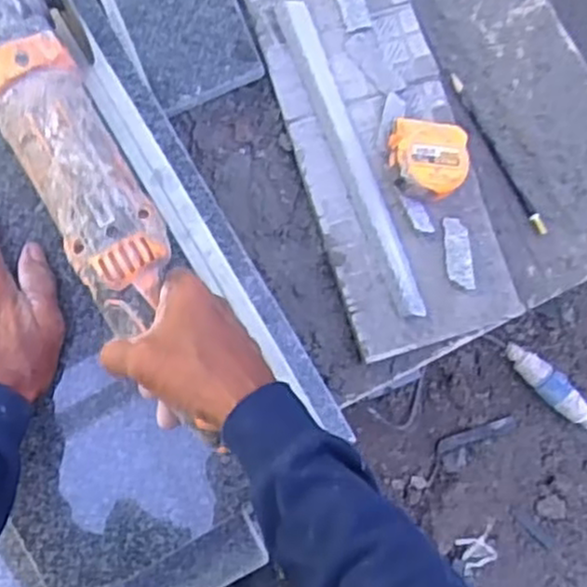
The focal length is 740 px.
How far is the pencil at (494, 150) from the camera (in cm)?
60.1
